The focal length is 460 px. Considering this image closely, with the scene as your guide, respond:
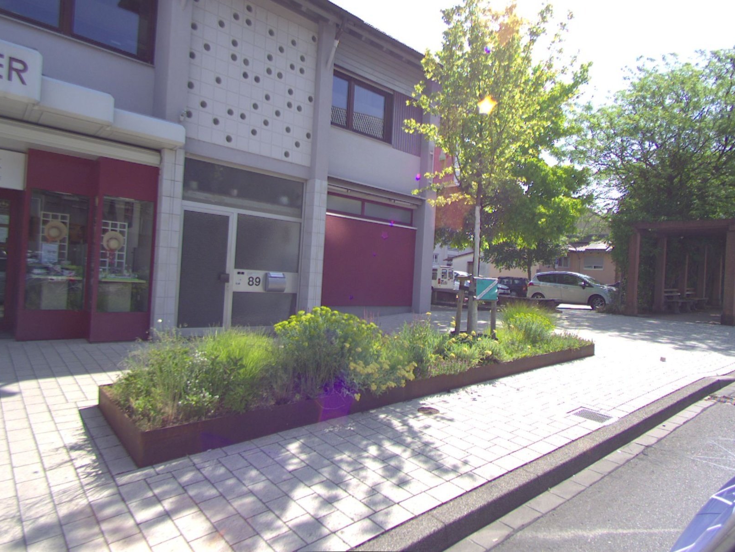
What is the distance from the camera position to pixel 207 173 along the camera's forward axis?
296 inches

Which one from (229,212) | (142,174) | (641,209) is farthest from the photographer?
(641,209)

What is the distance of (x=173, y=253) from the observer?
7146 millimetres

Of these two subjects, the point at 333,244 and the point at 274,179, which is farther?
the point at 333,244

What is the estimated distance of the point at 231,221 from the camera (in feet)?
26.1

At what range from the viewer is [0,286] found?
20.2 ft

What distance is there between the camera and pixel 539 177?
1468 cm

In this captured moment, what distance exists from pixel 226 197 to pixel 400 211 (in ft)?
15.8

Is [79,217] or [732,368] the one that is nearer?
[79,217]

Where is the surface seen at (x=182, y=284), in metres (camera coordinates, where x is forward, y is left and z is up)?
(7.26, 2.97, -0.13)

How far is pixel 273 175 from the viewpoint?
838cm

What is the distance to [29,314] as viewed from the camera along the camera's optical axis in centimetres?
620

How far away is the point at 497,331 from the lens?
716 centimetres

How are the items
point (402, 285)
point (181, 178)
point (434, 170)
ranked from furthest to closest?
point (402, 285), point (181, 178), point (434, 170)

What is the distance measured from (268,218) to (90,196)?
289 cm

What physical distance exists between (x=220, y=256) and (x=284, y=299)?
1334mm

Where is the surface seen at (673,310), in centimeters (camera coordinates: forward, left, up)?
(1675, -1110, -119)

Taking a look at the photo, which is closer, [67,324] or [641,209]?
[67,324]

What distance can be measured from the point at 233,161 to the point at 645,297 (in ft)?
51.1

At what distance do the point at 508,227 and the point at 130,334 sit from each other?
1183 centimetres

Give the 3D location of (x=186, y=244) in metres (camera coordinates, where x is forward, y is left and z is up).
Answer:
(7.26, 2.91, 0.48)

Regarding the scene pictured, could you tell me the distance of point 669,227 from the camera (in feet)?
49.4

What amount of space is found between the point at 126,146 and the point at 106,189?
2.12ft
